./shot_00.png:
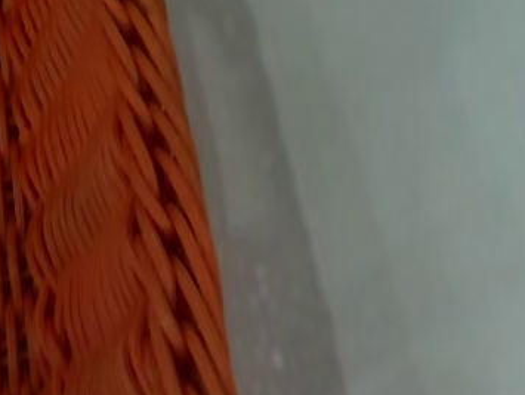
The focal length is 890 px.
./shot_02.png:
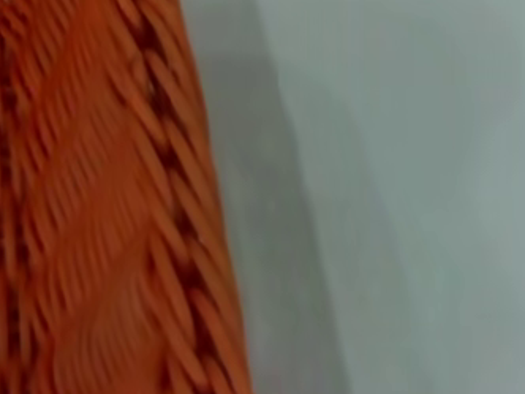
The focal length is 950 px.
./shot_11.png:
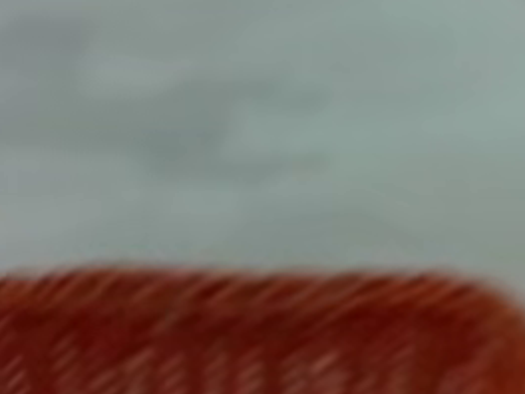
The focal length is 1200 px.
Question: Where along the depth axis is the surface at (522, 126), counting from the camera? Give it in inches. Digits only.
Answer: 22

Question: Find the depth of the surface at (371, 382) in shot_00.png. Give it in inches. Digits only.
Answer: 9

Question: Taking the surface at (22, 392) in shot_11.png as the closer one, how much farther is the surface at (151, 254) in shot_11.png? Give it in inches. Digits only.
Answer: 6

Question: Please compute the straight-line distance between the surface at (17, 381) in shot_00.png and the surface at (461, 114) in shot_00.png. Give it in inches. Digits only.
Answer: 6

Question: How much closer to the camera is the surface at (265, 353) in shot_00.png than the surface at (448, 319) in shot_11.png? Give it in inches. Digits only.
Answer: 4

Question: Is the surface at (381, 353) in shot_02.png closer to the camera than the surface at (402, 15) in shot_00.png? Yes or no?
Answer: Yes.

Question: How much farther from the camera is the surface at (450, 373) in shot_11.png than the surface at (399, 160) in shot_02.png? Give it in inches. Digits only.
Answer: 3

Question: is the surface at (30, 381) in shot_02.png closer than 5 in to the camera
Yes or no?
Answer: No.

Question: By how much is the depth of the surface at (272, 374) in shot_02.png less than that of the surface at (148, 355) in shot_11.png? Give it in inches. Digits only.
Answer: 4

